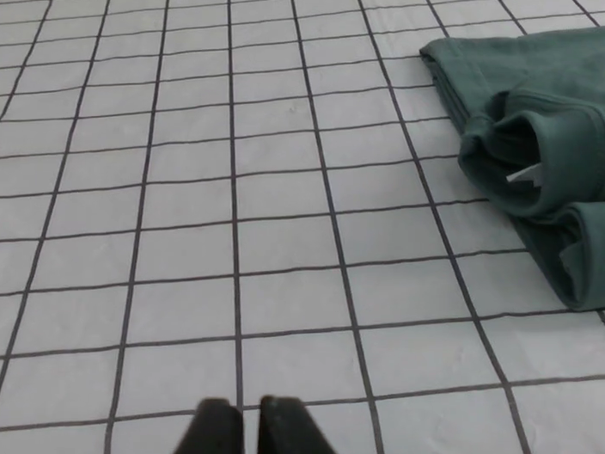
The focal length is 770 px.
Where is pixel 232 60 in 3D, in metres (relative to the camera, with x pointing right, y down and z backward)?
(-0.046, -0.109, -0.511)

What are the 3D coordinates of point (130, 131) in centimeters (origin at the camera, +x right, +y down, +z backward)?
(-9.9, -5.5, -44.3)

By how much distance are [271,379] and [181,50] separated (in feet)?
1.00

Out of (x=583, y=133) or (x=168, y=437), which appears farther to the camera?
(x=583, y=133)

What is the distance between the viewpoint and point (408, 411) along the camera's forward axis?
0.28 meters

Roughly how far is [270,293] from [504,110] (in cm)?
15.4

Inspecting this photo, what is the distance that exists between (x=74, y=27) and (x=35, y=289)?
29.9 cm

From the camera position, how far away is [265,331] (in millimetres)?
310

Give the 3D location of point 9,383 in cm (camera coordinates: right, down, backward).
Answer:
(-11.3, 6.0, -29.1)

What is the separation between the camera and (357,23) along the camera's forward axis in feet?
1.80

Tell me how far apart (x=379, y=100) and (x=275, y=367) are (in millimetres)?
215

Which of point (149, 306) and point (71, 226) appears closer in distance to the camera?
point (149, 306)

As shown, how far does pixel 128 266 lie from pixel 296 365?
98mm

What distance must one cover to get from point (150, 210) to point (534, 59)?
24.6 centimetres

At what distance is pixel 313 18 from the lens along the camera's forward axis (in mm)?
558

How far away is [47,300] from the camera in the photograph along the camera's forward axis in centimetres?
32.8

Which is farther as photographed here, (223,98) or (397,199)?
(223,98)

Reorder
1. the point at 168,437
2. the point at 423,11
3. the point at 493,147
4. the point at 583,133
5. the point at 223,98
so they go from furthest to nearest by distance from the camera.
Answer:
the point at 423,11, the point at 223,98, the point at 493,147, the point at 583,133, the point at 168,437

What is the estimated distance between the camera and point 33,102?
479 millimetres

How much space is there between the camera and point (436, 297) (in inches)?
12.68

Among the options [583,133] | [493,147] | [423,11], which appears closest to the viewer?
[583,133]

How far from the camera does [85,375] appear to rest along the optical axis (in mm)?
293

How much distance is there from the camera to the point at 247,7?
58.3 cm
